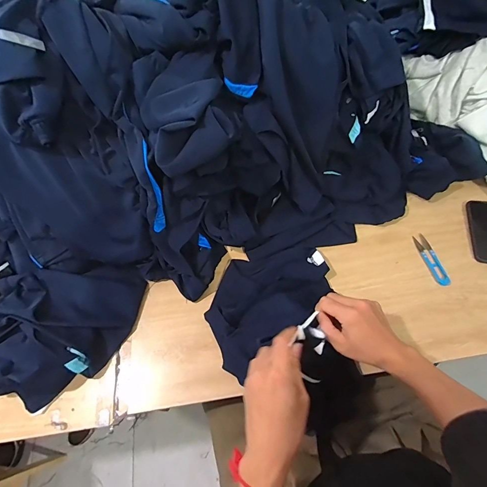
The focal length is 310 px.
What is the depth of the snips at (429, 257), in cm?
66.4
